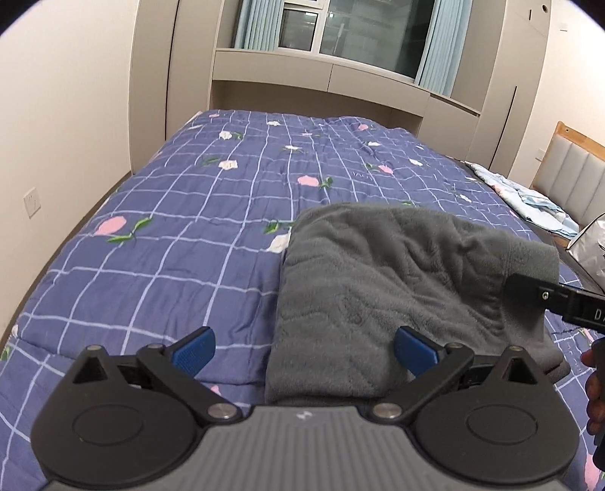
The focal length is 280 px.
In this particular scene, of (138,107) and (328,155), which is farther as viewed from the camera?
(138,107)

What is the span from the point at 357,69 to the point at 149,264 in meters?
1.700

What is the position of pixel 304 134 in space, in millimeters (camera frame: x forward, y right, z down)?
(861, -3, -419)

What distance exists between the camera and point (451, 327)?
0.166 m

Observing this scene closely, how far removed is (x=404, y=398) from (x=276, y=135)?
0.866 m

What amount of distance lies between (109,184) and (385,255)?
1740mm

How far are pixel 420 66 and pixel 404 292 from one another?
240.5 centimetres

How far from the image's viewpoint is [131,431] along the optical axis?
0.045m

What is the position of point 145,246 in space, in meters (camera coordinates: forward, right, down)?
(0.295, -0.189, -0.018)

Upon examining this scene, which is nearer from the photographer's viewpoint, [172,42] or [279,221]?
[279,221]

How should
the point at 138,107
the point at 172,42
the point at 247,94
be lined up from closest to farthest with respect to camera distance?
the point at 172,42 < the point at 138,107 < the point at 247,94

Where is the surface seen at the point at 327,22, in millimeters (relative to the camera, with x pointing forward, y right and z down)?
(1697, 184, -1991)

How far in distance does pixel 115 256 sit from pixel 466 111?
2211mm

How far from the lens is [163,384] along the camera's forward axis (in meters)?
0.070

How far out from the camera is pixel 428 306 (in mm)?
179

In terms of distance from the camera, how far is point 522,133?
165.5cm

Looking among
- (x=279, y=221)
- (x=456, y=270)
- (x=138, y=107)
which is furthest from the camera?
(x=138, y=107)

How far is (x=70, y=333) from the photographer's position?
18.2cm

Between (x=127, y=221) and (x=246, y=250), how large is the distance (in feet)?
0.589

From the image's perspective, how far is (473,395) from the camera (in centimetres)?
5.9

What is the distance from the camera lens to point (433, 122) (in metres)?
1.637

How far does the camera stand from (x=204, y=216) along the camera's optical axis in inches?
14.75

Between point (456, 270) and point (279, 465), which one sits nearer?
point (279, 465)
